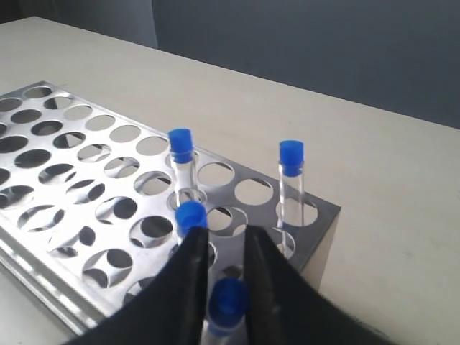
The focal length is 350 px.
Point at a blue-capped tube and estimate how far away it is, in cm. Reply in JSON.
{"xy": [228, 300], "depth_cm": 10.0}
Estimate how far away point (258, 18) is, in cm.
85.0
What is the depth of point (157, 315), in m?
0.07
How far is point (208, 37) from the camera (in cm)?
98.9
